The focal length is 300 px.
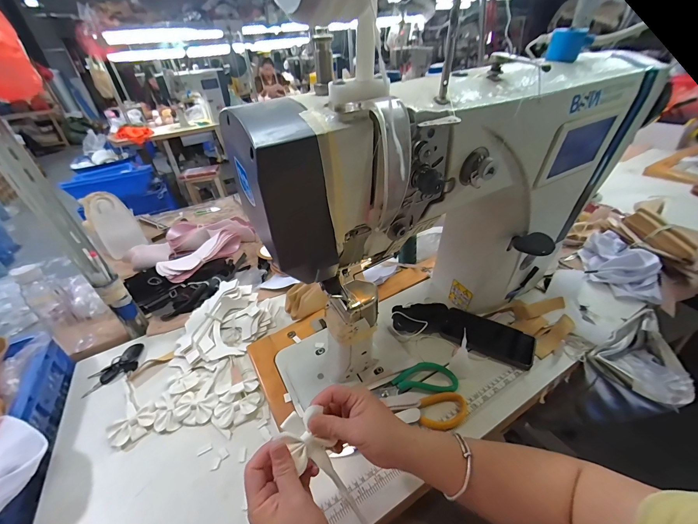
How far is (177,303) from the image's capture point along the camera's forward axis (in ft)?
2.337

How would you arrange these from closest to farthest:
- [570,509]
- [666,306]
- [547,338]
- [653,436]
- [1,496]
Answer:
[570,509] → [1,496] → [547,338] → [666,306] → [653,436]

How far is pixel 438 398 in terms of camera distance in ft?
1.502

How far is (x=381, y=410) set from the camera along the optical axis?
342 mm

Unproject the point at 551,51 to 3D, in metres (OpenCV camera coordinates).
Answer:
(0.255, -0.265, 0.373)

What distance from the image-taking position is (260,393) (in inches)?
19.69

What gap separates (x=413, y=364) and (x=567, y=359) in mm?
258

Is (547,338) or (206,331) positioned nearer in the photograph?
(547,338)

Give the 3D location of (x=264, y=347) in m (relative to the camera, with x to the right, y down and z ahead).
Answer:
(-0.159, 0.161, 0.556)

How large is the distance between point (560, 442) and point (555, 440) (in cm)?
1.3

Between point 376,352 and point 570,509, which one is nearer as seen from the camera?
point 570,509

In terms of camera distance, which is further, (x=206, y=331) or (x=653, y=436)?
(x=653, y=436)

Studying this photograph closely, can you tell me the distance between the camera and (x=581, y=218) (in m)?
0.780

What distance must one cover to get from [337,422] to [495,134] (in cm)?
34.4

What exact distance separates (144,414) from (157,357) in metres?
0.123

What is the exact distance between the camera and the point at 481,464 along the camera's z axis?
321 mm

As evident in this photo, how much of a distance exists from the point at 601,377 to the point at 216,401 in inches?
25.23

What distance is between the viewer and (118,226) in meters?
0.919

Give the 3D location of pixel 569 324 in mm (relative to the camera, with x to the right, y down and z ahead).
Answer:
(394, 111, 532)

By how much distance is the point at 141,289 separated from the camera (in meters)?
0.758

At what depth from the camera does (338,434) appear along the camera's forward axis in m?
0.322

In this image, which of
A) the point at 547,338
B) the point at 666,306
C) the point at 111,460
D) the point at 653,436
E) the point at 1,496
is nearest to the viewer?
the point at 1,496

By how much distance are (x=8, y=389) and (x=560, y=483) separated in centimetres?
80.2
